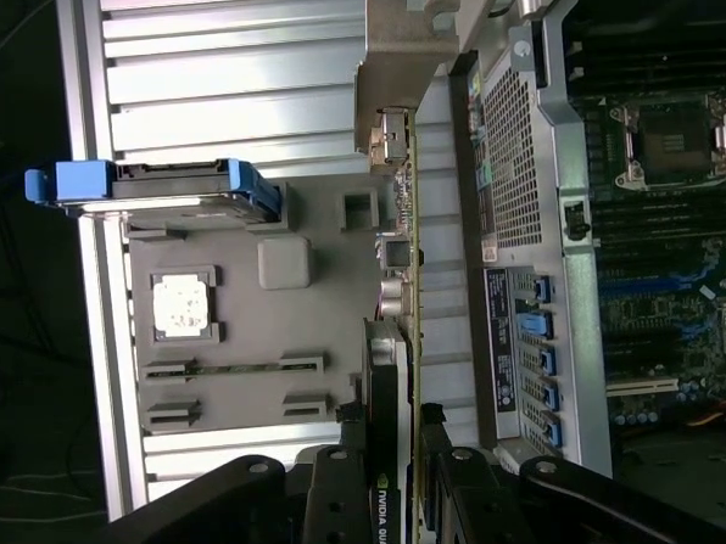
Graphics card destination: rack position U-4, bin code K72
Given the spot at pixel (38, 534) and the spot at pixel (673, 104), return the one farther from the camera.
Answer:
spot at pixel (38, 534)
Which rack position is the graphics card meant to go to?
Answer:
Rack position U-4.
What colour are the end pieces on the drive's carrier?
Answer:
Blue.
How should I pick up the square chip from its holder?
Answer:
Hold it by its edges and avoid touching the contacts underneath.
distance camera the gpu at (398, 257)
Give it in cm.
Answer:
15.4
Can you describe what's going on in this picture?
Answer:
A black gripper is holding a circuit card upright above a grey holder that sits on a ribbed metal surface. The holder carries several computer parts, and an open computer case stands on the right.
